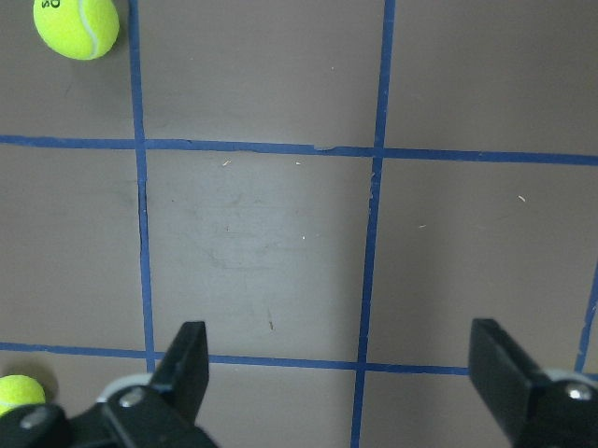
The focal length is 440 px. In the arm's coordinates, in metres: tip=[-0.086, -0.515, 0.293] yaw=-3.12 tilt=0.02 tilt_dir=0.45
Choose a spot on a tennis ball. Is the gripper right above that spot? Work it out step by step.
Tennis ball: at (79, 28)
Spot straight below the gripper: (329, 199)
Gap right in the picture ≈ -0.204 m
Gap up in the picture ≈ 0.155 m
Picture right, in the arm's axes = (cos(yaw), sin(yaw)) = (cos(-3.12), sin(-3.12)) = (-1.000, -0.022)
Picture up, in the arm's axes = (-sin(yaw), cos(yaw)) = (0.022, -1.000)
Move = gap right * picture right + gap up * picture up = -0.204 * (-1.000, -0.022) + 0.155 * (0.022, -1.000) = (0.207, -0.151) m
New position = tip + move = (-0.086, -0.515) + (0.207, -0.151) = (0.121, -0.666) m
Distance to move = sqrt(0.207^2 + (-0.151)^2) = 0.256 m
Lined up (within 0.02 m)? 0.256 >= 0.02, so no
